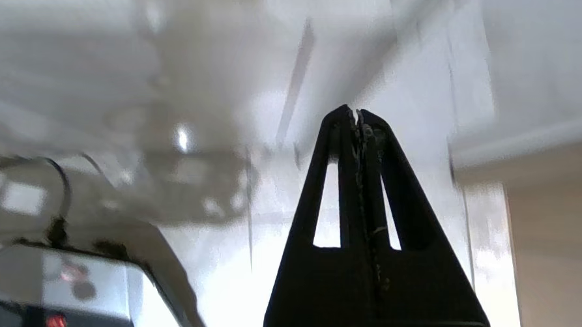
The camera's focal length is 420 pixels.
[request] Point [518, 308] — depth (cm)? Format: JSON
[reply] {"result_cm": 106.6}
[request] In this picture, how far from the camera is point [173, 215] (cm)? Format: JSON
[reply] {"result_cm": 108.9}
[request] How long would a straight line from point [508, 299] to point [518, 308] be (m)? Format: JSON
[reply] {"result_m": 0.035}
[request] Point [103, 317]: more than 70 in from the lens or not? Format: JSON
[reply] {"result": false}
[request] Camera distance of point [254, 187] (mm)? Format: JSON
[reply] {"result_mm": 1075}
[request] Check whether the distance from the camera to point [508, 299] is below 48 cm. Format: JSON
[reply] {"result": false}
